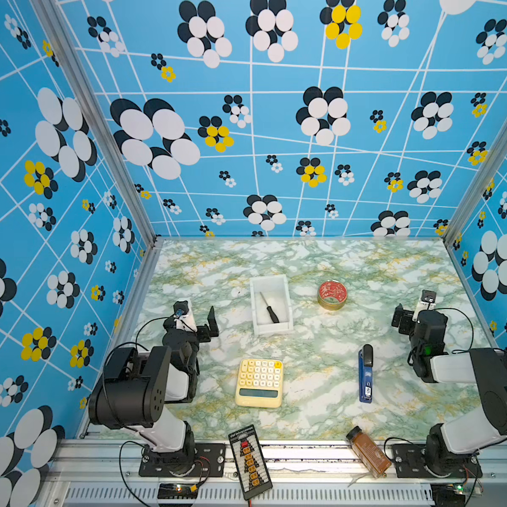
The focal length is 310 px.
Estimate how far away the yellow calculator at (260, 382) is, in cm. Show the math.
Edges: (237, 381), (283, 384)
Physical span ≈ 12.7 cm
Span in the image = √((283 - 237)² + (384 - 381)²) = 46 px
Depth = focal length × physical span / span in the image = 310 × 12.7 / 46 = 85.6 cm
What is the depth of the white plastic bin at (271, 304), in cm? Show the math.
Edges: (253, 305), (289, 302)
Physical span ≈ 12.4 cm
Span in the image = √((289 - 253)² + (305 - 302)²) = 36 px
Depth = focal length × physical span / span in the image = 310 × 12.4 / 36 = 106.8 cm
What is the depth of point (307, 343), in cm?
95.2
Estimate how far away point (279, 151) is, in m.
0.99
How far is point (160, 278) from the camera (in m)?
1.11
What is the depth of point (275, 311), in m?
1.01
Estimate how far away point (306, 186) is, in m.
1.09
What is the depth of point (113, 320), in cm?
103.3
